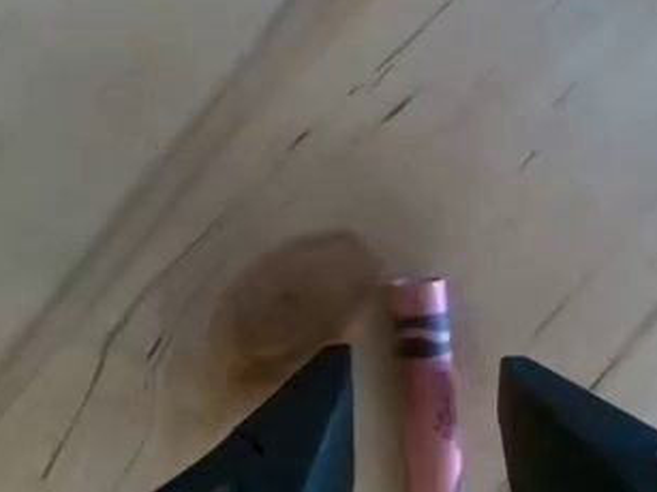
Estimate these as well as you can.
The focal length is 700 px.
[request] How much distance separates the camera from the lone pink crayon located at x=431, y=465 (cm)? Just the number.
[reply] 11.2
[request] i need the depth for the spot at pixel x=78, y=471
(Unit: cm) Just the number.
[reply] 11.0
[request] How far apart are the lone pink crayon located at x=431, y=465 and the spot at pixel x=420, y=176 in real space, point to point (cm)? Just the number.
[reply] 4.7
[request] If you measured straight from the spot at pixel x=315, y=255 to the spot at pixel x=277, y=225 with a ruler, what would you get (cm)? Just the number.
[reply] 0.8
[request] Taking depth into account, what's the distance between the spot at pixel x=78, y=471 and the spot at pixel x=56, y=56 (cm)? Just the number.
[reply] 6.3
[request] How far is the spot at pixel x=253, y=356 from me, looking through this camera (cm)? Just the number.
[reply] 11.1
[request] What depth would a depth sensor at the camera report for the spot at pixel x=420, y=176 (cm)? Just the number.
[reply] 11.1
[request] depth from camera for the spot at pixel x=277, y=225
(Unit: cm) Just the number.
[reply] 11.0
